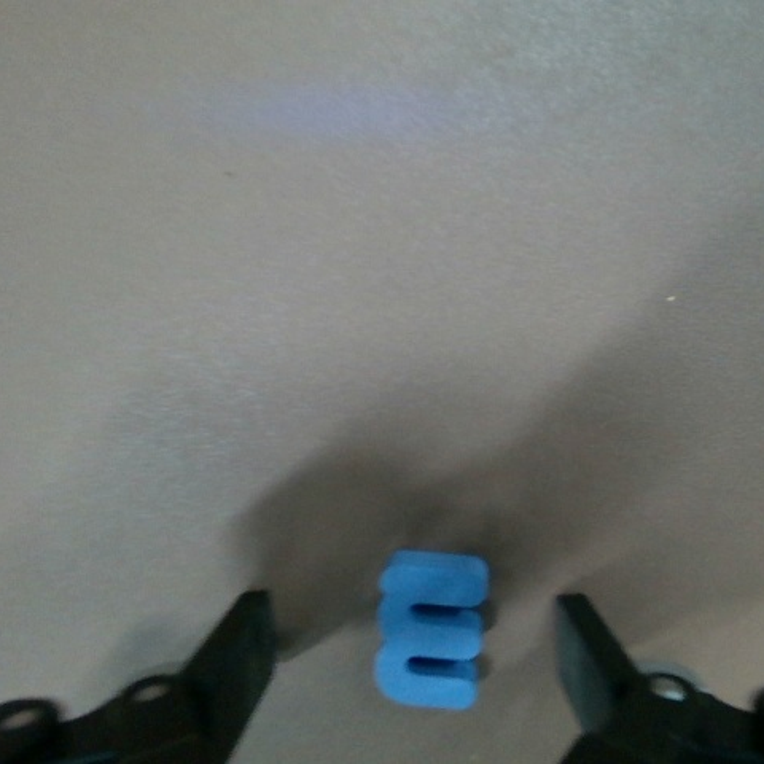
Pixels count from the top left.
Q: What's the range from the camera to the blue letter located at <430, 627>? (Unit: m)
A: 0.138 metres.
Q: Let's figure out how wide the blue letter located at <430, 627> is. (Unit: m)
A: 0.023 metres.
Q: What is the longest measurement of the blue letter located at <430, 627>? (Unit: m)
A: 0.037 metres.
